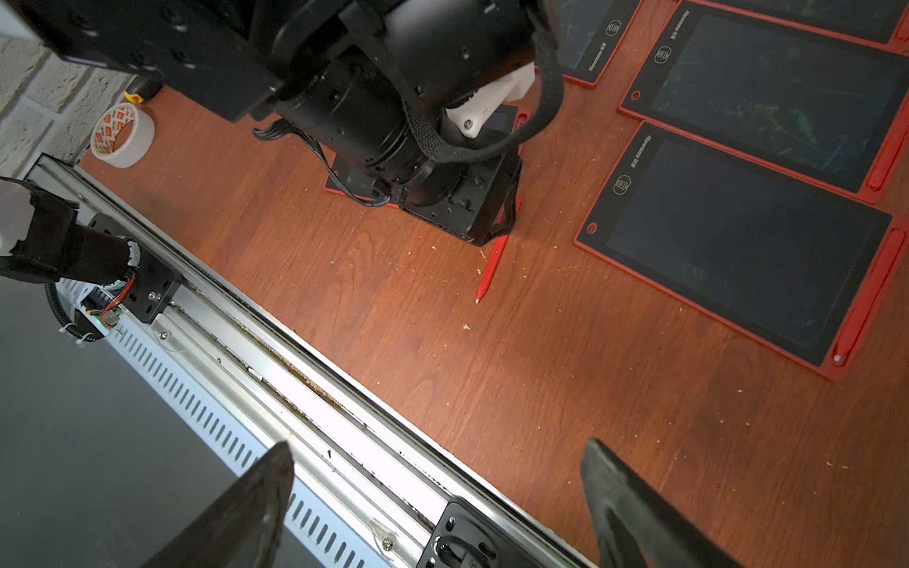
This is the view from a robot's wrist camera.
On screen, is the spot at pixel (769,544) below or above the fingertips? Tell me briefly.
The spot at pixel (769,544) appears below the fingertips in the picture.
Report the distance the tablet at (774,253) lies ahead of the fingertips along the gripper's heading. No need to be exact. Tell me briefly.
197 millimeters.
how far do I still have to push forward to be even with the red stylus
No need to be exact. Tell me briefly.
219 millimeters or so.
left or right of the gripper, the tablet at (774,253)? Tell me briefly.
Right.
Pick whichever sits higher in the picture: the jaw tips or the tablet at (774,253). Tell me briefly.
The tablet at (774,253) is higher in the picture.
